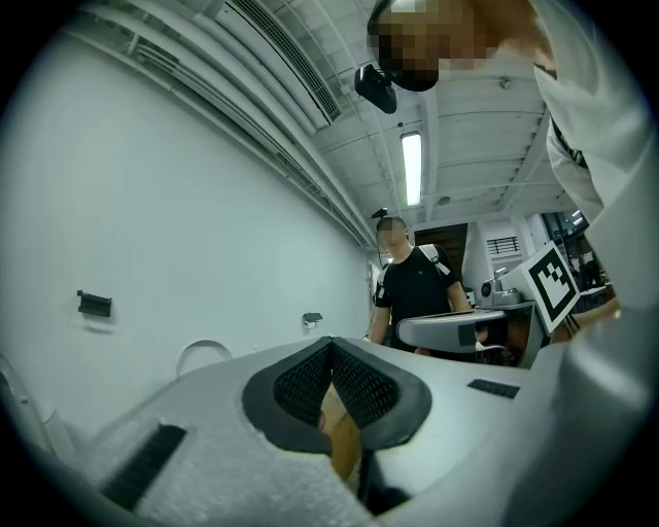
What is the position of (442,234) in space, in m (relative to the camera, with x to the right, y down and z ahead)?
(2.577, -0.617, 3.050)

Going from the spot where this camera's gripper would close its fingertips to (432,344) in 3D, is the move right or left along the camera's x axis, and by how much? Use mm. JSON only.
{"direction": "right", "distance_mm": 80}

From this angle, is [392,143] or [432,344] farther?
[392,143]

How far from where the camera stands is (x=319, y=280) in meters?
2.007

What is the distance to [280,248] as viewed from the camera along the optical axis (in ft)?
4.835

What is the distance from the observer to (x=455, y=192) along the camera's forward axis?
1.937 m

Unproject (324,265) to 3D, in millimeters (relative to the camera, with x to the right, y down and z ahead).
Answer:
(-52, 53, 2184)

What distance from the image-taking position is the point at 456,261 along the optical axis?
3269 mm

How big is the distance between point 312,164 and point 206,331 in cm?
175.9

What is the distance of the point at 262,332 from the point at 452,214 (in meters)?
3.532

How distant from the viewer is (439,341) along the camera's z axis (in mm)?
104

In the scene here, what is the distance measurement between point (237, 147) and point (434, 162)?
2.067 m

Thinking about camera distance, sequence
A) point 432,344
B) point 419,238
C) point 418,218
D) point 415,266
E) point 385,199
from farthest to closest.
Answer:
point 419,238, point 418,218, point 385,199, point 415,266, point 432,344

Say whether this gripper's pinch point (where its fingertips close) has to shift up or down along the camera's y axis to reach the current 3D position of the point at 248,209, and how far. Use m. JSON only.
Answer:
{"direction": "up", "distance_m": 0.491}

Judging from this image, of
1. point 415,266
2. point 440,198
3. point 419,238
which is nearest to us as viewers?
point 415,266

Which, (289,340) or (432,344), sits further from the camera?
(289,340)

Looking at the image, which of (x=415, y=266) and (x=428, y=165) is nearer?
(x=415, y=266)

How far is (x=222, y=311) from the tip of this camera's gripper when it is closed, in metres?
1.099

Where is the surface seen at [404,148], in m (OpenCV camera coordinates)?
(0.706, -1.054, 1.184)

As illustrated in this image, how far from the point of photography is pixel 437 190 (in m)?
1.998

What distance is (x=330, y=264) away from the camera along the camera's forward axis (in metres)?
2.324

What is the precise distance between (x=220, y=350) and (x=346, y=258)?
2501 millimetres

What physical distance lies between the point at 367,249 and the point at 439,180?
228.1 centimetres

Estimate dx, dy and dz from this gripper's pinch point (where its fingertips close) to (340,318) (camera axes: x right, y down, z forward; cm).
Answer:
(17.8, 85.3, 225.9)

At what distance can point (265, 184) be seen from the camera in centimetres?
138.0

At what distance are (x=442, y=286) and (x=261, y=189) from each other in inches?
62.84

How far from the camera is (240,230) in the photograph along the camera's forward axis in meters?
1.109
